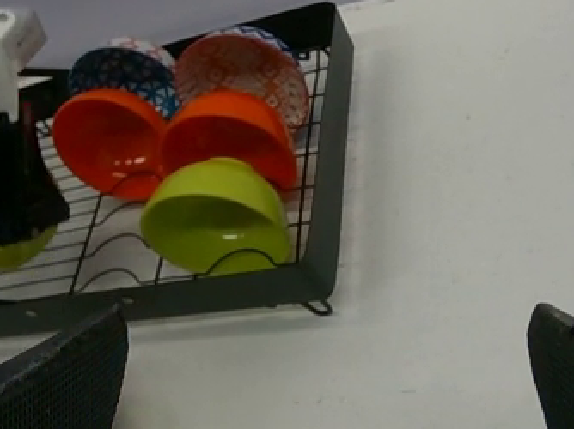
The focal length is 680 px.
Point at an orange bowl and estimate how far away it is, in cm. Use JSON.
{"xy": [107, 131], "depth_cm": 61.6}
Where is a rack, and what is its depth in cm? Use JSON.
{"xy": [97, 266], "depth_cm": 61.7}
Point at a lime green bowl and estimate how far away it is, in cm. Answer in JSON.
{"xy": [213, 217], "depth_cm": 51.7}
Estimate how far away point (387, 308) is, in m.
0.485
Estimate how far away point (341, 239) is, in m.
0.534
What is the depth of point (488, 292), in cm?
46.2
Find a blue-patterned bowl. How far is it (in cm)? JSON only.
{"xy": [134, 66], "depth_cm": 59.6}
